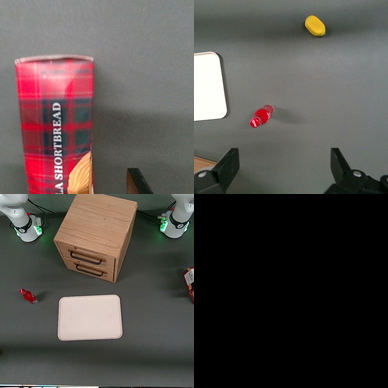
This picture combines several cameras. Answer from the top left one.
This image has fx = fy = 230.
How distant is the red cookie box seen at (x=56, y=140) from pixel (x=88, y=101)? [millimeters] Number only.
28
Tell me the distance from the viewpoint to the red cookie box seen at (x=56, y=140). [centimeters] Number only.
12.5
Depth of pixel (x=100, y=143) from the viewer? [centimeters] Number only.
22.9
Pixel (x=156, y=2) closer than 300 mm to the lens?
Yes.
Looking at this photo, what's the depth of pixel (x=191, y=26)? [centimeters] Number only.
21.8
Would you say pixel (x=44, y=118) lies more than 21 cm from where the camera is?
No.
